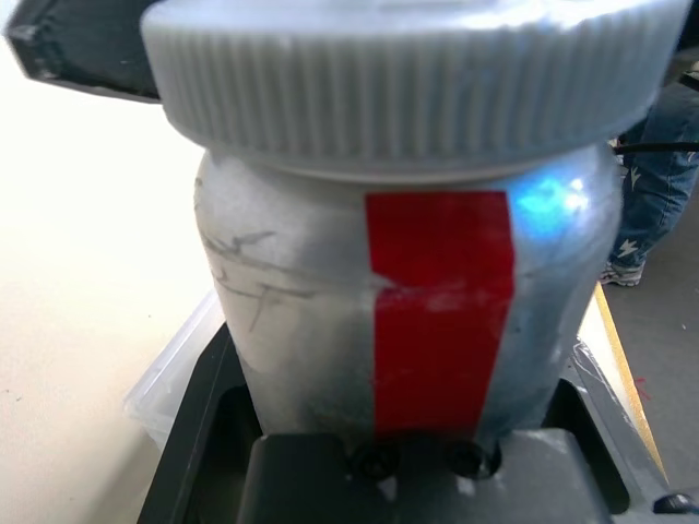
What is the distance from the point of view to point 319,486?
0.190 feet

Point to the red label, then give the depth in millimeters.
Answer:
(442, 312), 52 millimeters

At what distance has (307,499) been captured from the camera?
5.6cm

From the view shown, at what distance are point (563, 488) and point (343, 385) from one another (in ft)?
0.104

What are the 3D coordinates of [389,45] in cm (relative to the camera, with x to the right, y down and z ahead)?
(0.4, -2.0, 4.0)

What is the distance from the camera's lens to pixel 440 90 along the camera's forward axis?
0.137 ft

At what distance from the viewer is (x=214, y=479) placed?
7.4 cm

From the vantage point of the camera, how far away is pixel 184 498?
6.6 cm

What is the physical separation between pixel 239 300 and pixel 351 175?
25 millimetres

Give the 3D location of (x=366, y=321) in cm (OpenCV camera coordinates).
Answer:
(0.2, 0.7, 5.3)

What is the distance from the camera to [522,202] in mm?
49

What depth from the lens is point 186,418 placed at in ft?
0.257

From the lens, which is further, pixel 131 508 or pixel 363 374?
pixel 131 508

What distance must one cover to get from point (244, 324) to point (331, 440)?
0.022 metres

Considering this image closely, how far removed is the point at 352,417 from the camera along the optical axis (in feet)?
0.208

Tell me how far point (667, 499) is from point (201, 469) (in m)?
0.071

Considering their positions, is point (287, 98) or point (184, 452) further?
point (184, 452)

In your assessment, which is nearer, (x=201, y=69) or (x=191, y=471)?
(x=201, y=69)
